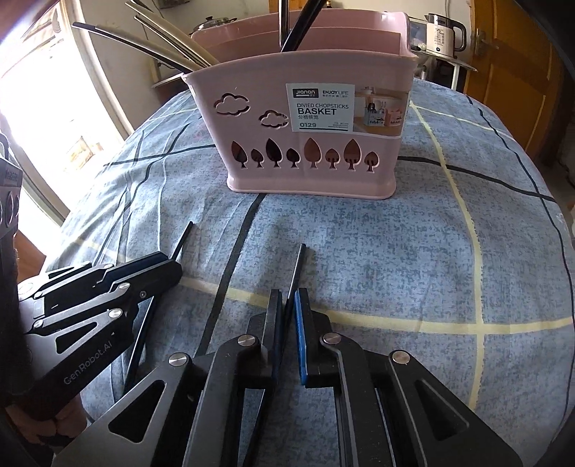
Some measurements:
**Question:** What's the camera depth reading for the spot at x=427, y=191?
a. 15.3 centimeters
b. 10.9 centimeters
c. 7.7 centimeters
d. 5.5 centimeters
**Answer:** a. 15.3 centimeters

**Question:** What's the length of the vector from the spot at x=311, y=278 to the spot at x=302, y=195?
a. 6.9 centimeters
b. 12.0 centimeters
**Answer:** a. 6.9 centimeters

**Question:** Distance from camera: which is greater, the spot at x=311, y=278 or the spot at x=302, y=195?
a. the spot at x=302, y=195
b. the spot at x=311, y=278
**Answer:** a. the spot at x=302, y=195

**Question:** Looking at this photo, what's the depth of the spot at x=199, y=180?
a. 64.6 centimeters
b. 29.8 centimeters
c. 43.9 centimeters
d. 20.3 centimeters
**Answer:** d. 20.3 centimeters

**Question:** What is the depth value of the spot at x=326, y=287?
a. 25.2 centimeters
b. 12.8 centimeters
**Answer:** b. 12.8 centimeters

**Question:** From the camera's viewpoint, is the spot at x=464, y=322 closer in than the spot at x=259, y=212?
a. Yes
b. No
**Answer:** a. Yes

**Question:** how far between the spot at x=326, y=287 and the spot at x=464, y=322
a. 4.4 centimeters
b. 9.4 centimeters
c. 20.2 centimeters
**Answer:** b. 9.4 centimeters

